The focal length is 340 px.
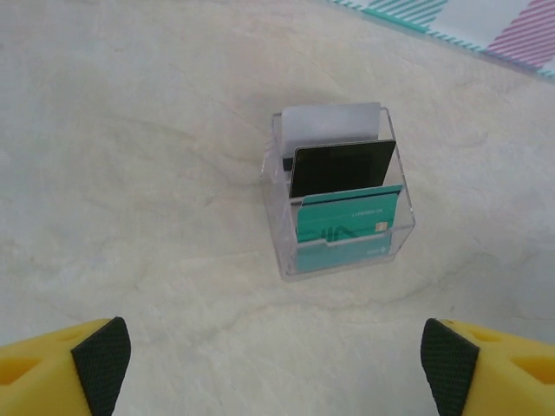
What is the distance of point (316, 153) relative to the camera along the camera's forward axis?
25.4 centimetres

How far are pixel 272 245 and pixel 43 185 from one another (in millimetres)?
187

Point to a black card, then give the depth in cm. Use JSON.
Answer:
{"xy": [343, 170], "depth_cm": 27.0}

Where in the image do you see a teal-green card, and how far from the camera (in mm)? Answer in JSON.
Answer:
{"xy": [349, 217], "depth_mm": 267}

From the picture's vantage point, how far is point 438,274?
1.009 feet

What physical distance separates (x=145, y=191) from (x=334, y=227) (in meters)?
0.156

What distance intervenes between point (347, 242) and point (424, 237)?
0.348 feet

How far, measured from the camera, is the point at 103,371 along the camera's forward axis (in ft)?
0.263

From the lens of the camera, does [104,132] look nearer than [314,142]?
No

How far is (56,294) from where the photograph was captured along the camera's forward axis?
0.239 metres

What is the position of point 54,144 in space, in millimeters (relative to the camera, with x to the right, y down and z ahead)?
(-180, -54, 278)

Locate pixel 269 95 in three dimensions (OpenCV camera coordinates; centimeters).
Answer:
(-0.3, -11.4, 34.1)

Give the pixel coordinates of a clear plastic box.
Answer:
(340, 260)

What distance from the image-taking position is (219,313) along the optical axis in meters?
0.257

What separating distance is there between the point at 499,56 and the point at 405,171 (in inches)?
10.59

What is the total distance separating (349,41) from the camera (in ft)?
1.298

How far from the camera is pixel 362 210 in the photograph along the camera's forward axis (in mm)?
268

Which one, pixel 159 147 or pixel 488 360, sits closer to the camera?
pixel 488 360

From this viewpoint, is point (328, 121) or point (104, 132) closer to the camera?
point (328, 121)

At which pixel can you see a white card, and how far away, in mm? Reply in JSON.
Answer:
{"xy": [334, 122], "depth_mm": 268}

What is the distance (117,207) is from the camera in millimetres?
270
